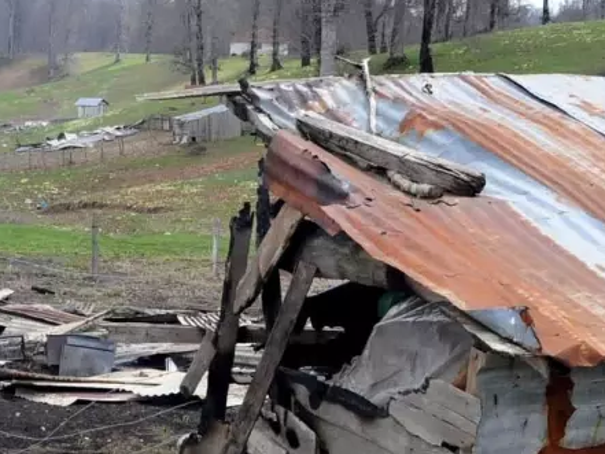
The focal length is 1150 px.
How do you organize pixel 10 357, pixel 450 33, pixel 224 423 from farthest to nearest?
1. pixel 450 33
2. pixel 10 357
3. pixel 224 423

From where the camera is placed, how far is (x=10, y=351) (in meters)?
13.3

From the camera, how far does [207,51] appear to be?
2941 inches

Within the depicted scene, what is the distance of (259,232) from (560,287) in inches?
105

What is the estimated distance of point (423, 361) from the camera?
6148mm

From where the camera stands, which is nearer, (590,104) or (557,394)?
(557,394)

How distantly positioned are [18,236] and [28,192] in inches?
445

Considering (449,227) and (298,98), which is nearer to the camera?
(449,227)

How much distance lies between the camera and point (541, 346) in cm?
526

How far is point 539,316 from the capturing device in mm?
5436

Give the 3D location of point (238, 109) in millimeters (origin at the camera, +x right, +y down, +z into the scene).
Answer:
(-430, -770, 7627)

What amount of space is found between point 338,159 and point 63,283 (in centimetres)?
1264

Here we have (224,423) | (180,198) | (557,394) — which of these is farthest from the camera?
(180,198)

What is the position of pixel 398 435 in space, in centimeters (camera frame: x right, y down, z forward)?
(50, 110, 615)

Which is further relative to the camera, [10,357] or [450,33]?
[450,33]

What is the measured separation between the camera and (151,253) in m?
22.8

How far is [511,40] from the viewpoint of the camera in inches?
1934

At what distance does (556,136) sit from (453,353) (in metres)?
2.35

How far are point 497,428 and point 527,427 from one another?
0.18 meters

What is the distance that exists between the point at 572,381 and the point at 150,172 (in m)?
32.6

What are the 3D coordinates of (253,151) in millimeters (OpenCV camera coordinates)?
(-1607, -2386, 36996)

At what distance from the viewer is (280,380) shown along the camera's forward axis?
7.10 meters

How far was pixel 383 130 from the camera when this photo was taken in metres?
7.53
